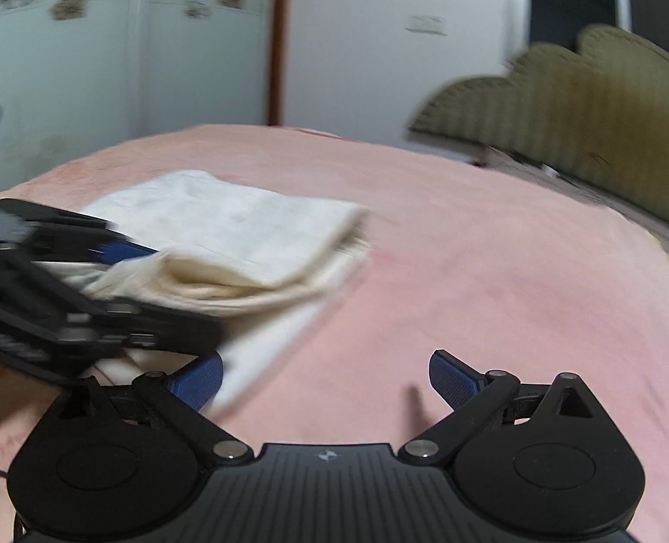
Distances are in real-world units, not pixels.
Query: Distance from pixel (564, 378) to pixel (303, 92)?
Result: about 1.863 metres
Query: Camera distance of pixel (292, 372)?
Result: about 0.184 metres
Query: What is the depth value of pixel (368, 131)?
Result: about 1.591 metres
Query: Under 0.2 metres from the camera, pixel (452, 242)? Return a boolean.
Result: false
Query: Can you estimate how far pixel (528, 105) is from pixel (292, 372)?
Result: about 1.596 metres
Query: Tell me how far into the scene pixel (303, 92) sits, measured from the camera.
Result: about 1.611 metres
Query: Depth of pixel (430, 185) from the viewer?
Result: about 0.536 metres
Query: Out of pixel (528, 105) and pixel (564, 378), which is closer in?
Result: pixel (564, 378)
